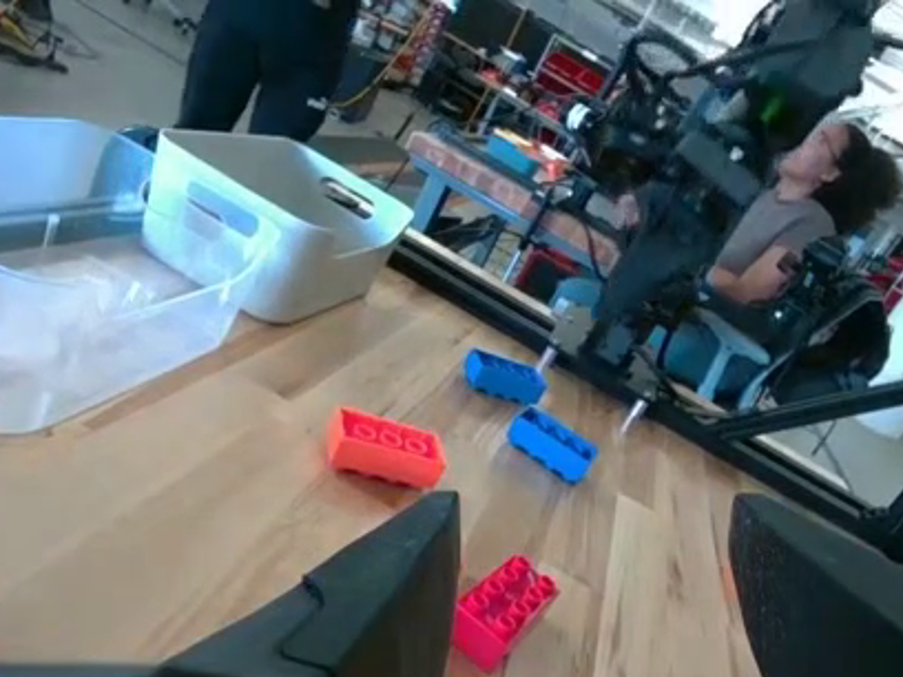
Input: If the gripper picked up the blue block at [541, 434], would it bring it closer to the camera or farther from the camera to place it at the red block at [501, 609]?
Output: Closer.
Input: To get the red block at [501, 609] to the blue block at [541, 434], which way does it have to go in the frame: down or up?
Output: Up.
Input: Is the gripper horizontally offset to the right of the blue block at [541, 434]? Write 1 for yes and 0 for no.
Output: 1
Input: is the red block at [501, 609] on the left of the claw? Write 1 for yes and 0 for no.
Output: 1
